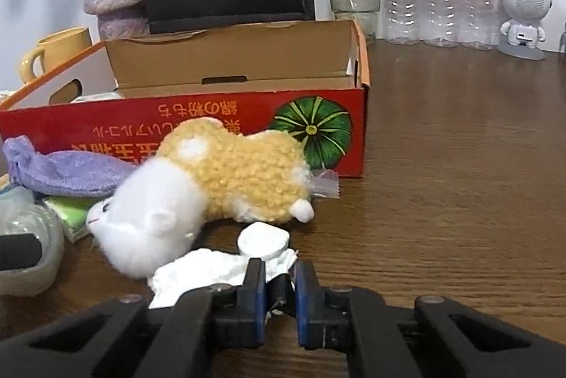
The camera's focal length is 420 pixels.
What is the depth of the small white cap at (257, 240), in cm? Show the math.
Actual size ≈ 2.9 cm
Opposite edges: (239, 235), (286, 249)
Size in pixels = √((286 - 239)² + (249 - 235)²) = 49 px
Distance = focal length · actual size / size in pixels = 420 · 2.9 / 49 = 24.9 cm
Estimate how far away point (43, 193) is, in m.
0.278
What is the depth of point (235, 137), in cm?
25.9
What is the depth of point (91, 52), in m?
0.481
